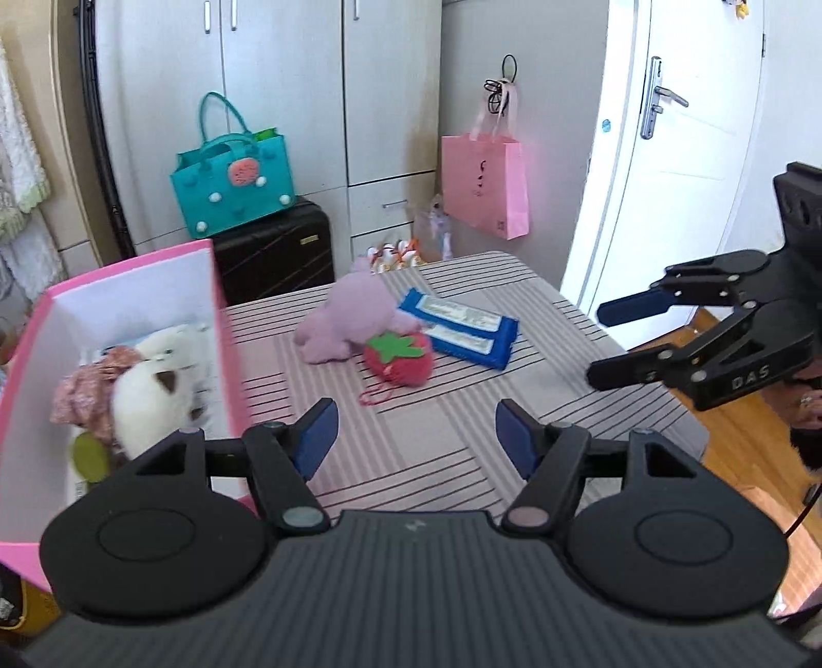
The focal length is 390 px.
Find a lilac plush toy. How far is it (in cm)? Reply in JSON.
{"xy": [360, 309], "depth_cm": 35.4}
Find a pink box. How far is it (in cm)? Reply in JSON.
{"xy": [141, 295], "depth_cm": 32.5}
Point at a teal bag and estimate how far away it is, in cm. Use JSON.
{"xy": [235, 179], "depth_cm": 79.5}
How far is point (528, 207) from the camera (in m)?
0.96
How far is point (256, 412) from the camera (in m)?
0.31
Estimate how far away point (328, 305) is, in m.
0.37
